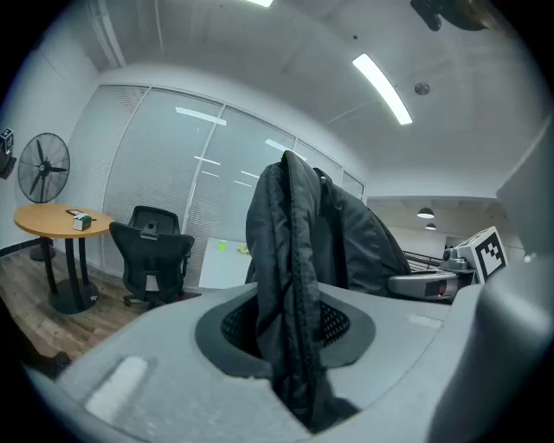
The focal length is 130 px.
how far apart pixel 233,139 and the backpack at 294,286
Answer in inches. About 67.5 inches apart.
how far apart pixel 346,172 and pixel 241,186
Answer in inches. About 79.1 inches apart.
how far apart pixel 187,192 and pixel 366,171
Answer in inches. About 134.9 inches apart.
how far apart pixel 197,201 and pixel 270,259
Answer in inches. About 59.0 inches apart.
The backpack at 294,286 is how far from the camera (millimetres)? The camera is 84 millimetres from the backpack at 294,286.
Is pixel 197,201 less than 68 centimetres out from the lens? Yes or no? No
